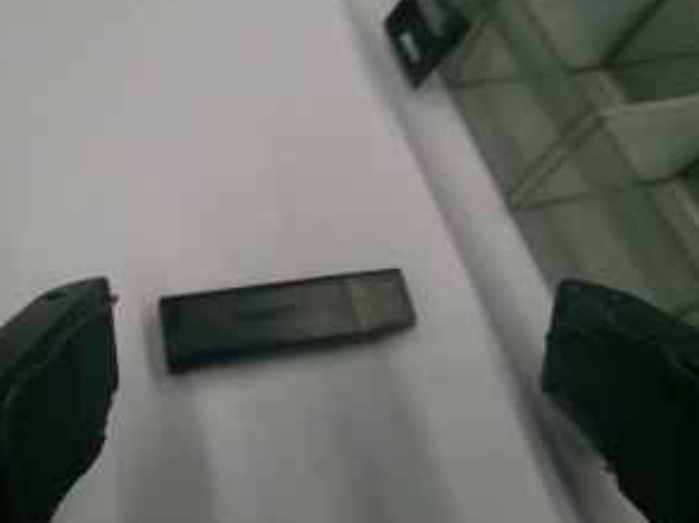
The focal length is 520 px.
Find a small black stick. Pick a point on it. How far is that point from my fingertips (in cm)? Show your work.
Where the fingertips would meet: pixel (325, 298), depth ≈ 11.2 cm
Small black stick: pixel (286, 317), depth ≈ 12.1 cm
Forward = object depth - fingertip depth = 12.1 - 11.2 = 0.9 cm
Right of the fingertips ≈ -0.8 cm
Down from the fingertips ≈ 0.5 cm
Total distance = √(forward² + right² + down²) = √(0.9² + (-0.8)² + 0.5²) = 1.3 cm
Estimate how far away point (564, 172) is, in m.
0.126
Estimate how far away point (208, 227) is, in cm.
13.8
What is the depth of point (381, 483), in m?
0.116
